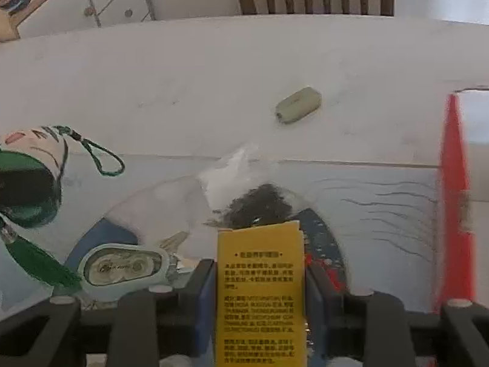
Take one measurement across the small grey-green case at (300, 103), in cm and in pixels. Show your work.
Physical span ≈ 5.6 cm
Endpoints: (275, 118), (320, 93)
Apparent span = √((320 - 275)² + (118 - 93)²) = 51 px
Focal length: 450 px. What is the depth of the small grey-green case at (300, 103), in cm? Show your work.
Depth = focal length × physical span / apparent span = 450 × 5.6 / 51 = 49.4 cm
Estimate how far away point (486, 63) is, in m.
0.495
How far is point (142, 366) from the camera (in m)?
0.068
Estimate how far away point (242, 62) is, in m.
0.570
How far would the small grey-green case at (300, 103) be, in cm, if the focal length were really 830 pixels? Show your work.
Depth = focal length × physical span / apparent span = 830 × 5.6 / 51 = 91.1 cm
